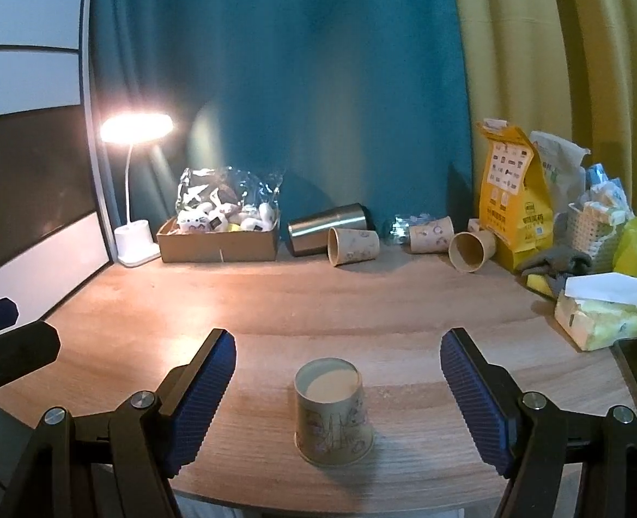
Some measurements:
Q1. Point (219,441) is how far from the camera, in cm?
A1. approximately 27.8 cm

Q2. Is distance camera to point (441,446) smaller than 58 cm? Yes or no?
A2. yes

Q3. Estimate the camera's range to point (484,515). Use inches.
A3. approximately 7.7 in

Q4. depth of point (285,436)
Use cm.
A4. approximately 28.4 cm

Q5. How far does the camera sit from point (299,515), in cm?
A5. approximately 21.4 cm

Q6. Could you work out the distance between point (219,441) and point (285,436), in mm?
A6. approximately 64 mm

